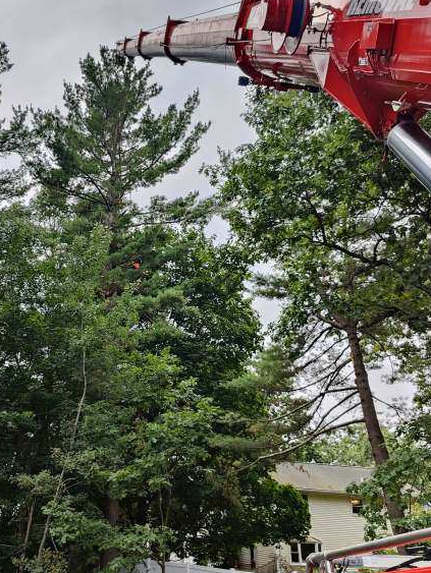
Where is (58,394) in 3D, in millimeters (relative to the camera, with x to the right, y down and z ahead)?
(-3721, 2552, 14412)

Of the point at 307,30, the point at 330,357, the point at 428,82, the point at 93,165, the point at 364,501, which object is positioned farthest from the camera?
the point at 93,165

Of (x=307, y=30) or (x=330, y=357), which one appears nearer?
(x=307, y=30)

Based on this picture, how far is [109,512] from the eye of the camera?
637 inches

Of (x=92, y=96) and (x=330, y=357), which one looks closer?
(x=330, y=357)

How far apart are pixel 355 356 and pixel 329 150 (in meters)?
4.36

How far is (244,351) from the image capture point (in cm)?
1965

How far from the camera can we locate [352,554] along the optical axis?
2.59 meters

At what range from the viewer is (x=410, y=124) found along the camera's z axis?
302 cm

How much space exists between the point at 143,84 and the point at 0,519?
543 inches

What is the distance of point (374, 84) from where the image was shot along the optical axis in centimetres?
330

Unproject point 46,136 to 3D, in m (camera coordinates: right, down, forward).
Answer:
(-5.43, -4.82, 19.15)

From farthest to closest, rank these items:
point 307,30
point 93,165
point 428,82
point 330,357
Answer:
point 93,165 > point 330,357 > point 307,30 > point 428,82

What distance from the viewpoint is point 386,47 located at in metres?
2.95

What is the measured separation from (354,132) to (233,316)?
10.8 m

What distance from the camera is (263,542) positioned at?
1851 cm

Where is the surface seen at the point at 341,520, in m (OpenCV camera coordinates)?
(4.73, 8.89, 24.56)

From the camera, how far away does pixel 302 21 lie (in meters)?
3.69

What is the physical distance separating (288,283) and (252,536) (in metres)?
9.65

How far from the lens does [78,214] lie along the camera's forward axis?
63.8ft

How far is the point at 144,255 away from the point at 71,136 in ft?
14.8

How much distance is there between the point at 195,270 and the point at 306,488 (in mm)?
10212

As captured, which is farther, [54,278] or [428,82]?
[54,278]
